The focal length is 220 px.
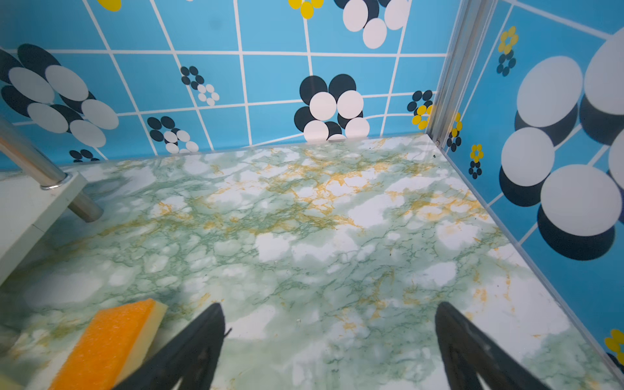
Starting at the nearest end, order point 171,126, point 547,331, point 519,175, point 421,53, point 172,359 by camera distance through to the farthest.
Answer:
point 172,359 < point 547,331 < point 519,175 < point 421,53 < point 171,126

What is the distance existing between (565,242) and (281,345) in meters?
0.352

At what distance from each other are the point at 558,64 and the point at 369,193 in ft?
0.895

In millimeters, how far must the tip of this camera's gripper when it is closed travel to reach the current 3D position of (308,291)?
164

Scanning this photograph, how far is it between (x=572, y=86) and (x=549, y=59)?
0.046 meters

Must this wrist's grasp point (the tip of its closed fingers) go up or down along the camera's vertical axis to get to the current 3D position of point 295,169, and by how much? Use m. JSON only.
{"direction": "up", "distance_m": 0.083}

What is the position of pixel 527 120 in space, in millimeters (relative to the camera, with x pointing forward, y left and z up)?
(307, -278, 90)

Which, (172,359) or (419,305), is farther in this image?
(419,305)

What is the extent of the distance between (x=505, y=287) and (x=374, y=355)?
0.163 m

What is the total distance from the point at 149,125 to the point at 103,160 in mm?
143

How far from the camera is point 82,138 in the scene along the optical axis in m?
0.441

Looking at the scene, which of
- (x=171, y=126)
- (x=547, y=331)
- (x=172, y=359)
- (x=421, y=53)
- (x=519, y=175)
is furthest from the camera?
(x=171, y=126)

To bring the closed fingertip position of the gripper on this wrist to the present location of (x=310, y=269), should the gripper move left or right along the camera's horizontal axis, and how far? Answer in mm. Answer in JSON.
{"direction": "left", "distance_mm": 21}

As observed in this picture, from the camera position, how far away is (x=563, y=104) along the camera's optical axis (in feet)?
0.860

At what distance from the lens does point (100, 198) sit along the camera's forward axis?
35.9cm

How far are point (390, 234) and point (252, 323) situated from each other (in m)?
0.191

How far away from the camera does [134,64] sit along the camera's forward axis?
1.225 ft

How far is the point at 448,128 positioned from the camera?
18.48 inches

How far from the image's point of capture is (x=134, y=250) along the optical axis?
29.0cm

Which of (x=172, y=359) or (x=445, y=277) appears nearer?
(x=172, y=359)

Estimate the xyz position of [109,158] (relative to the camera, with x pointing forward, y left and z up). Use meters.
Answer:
(0.472, 0.478, 0.061)

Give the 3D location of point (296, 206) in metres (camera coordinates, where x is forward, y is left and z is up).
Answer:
(0.334, 0.050, -0.026)

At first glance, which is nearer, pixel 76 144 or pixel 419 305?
pixel 419 305

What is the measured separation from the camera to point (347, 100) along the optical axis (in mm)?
448

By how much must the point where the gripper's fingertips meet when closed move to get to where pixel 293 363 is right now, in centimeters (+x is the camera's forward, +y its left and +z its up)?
(10.7, 3.2, -10.1)

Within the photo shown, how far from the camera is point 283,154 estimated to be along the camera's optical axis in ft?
1.411

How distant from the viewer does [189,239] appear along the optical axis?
29.9 cm
